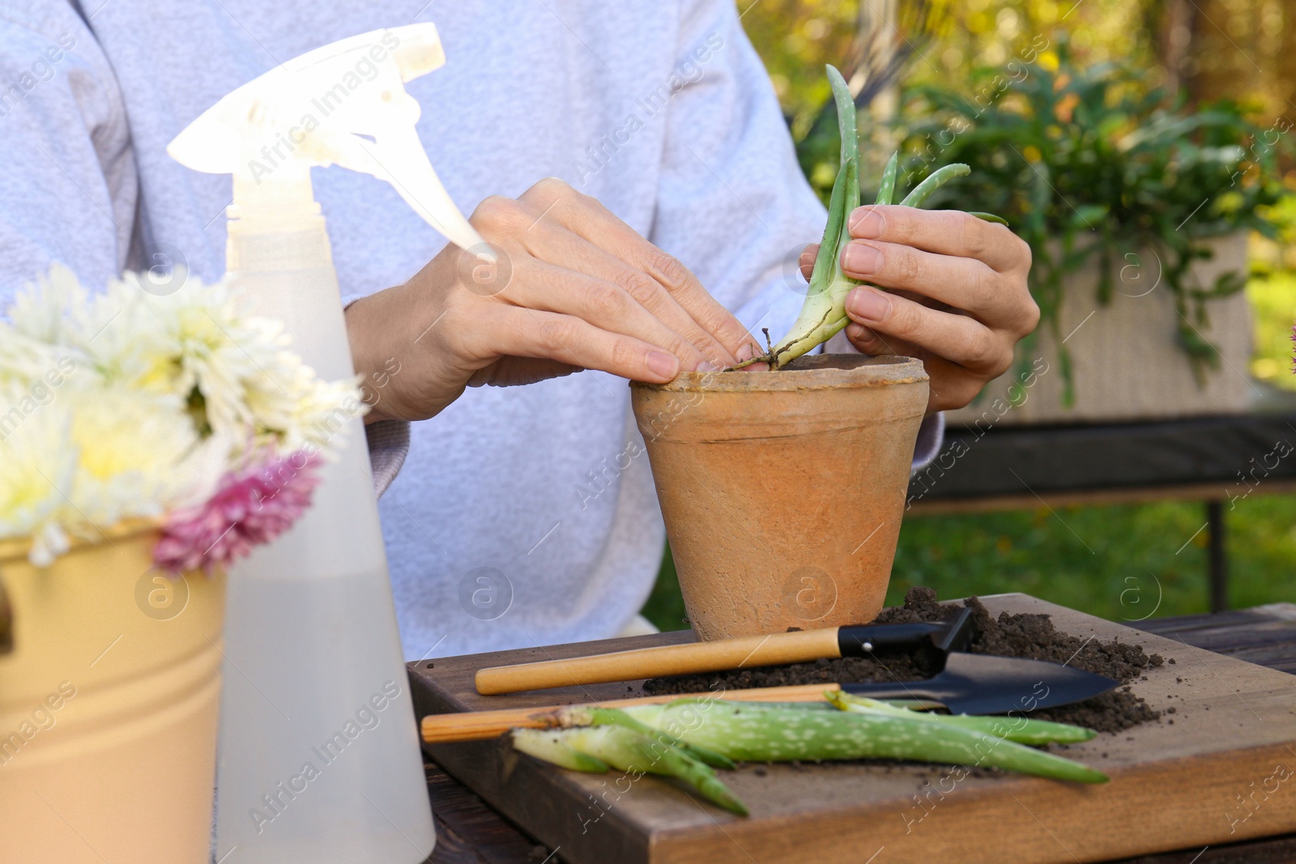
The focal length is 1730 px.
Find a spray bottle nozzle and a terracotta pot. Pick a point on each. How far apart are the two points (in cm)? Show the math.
Spray bottle nozzle: pixel (330, 125), depth ≈ 63.9 cm
Terracotta pot: pixel (784, 487), depth ≈ 71.4 cm
Difference across the image ≈ 22.0 cm
Depth difference = 71.4 - 63.9 = 7.5 cm
Straight-line distance = √(difference across the image² + depth difference²) = √(22.0² + 7.5²) = 23.2 cm
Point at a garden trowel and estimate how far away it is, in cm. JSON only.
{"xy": [829, 644], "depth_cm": 66.2}
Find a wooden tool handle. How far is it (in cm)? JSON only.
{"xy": [538, 719], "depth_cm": 62.3}
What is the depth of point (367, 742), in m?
0.607
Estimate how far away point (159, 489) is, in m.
0.481
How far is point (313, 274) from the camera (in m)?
0.605
